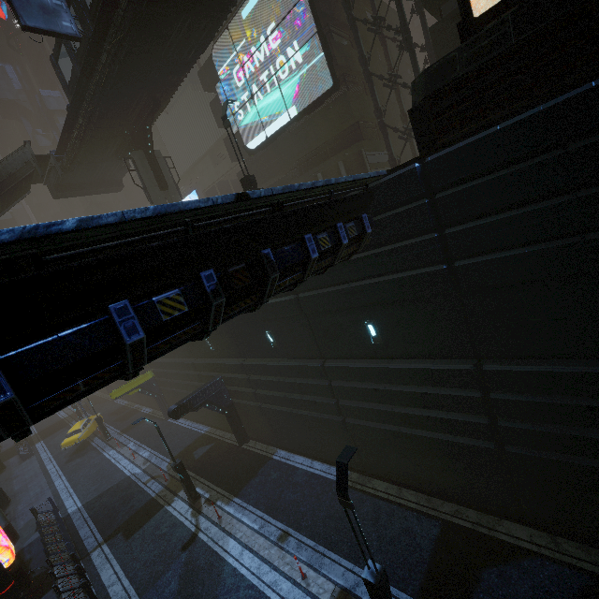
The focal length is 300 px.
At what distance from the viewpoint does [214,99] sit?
25.1 meters

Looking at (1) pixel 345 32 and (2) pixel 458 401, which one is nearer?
(2) pixel 458 401

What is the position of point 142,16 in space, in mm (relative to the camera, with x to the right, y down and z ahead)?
(-7226, -13050, 13805)

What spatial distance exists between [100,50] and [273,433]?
76.0ft

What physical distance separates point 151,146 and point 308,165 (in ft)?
37.6

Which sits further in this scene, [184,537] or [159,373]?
[159,373]

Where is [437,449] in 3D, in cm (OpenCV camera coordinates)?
(496, 539, 1075)

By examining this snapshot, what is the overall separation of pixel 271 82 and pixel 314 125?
447 cm

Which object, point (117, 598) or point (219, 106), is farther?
point (219, 106)

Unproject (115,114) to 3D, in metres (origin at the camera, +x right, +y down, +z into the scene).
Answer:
(-12.27, -12.33, 19.98)

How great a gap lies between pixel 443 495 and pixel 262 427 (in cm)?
1062

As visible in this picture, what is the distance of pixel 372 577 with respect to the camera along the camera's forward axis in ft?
25.2

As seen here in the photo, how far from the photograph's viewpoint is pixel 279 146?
22.8 metres

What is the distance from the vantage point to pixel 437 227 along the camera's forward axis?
8227 millimetres

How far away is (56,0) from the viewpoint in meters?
14.7

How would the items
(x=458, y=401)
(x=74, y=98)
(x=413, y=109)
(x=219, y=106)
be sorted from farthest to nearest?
(x=219, y=106) > (x=74, y=98) > (x=458, y=401) > (x=413, y=109)

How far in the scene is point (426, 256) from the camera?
8492 mm

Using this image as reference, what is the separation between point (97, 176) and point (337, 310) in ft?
93.3

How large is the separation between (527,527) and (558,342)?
22.3 feet

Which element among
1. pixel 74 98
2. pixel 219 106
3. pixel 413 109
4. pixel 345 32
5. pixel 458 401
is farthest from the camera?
pixel 219 106

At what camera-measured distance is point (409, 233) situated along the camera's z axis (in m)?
8.55

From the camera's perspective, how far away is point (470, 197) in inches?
288

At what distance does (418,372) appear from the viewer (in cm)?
1004
